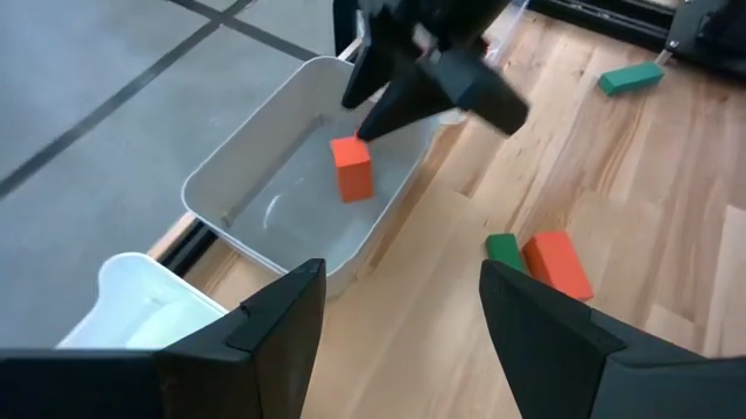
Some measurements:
### How far does the arm still need to advance before the fingertips are even with the red-orange block @ (347, 147), in m?
0.226 m forward.

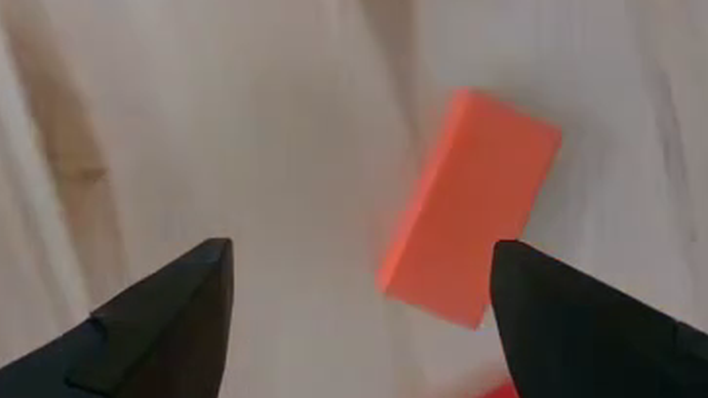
### How far does the arm still need to advance before the fingertips are even with the red-orange block @ (492, 159), in m?
0.060 m forward.

